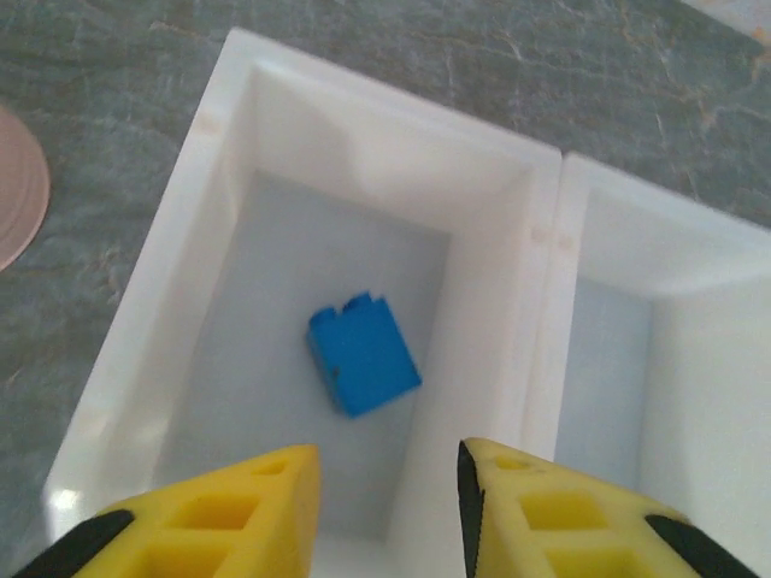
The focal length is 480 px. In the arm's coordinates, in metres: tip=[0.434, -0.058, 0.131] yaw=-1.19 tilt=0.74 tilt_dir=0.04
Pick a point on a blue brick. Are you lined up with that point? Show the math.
Blue brick: at (363, 355)
Where the gripper would land if it went straight down: (309, 433)
Offset right in the image ≈ 0.015 m
Offset up in the image ≈ 0.030 m
Image right, in the arm's axes = (cos(yaw), sin(yaw)) = (cos(-1.19), sin(-1.19)) = (0.372, -0.928)
Image up, in the arm's axes = (-sin(yaw), cos(yaw)) = (0.928, 0.372)
Move = offset right * image right + offset up * image up = 0.015 * (0.372, -0.928) + 0.030 * (0.928, 0.372) = (0.033, -0.003) m
Target = tip + move = (0.434, -0.058) + (0.033, -0.003) = (0.467, -0.061) m
Length of the move = sqrt(0.033^2 + (-0.003)^2) = 0.033 m
Lined up (within 0.02 m)? 0.033 >= 0.02, so no
